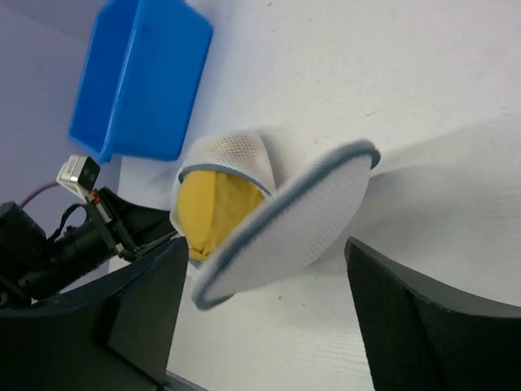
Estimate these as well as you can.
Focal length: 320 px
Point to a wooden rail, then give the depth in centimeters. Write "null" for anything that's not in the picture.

null

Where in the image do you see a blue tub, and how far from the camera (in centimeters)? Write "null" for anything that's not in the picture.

<139, 77>, 46.5 cm

